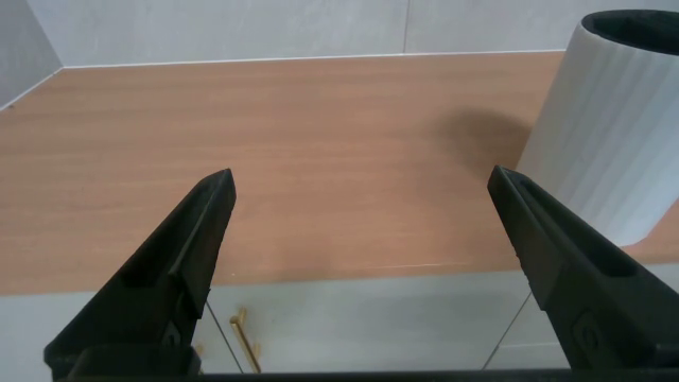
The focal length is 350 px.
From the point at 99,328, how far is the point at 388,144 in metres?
0.48

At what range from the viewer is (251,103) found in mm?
628

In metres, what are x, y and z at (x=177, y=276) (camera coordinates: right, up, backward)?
(-0.040, -0.021, -0.083)

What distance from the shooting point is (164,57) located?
779 millimetres

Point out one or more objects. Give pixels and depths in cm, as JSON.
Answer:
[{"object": "holder", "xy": [605, 126], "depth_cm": 30.7}]

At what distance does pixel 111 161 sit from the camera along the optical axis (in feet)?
1.60

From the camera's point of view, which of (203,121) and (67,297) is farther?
(203,121)

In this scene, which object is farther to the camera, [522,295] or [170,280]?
[522,295]

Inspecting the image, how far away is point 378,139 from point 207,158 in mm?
256

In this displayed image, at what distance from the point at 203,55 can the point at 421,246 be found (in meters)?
0.69

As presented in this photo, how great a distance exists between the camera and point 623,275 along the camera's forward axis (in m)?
0.08

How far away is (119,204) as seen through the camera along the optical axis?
0.42 metres

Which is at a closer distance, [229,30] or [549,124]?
[549,124]

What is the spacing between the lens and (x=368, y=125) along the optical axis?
1.858ft

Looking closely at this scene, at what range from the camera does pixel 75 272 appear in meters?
0.34

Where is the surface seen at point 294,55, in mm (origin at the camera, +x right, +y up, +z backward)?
(-108, 320, -801)

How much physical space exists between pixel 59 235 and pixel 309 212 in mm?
284

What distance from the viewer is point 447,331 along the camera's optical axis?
477 mm
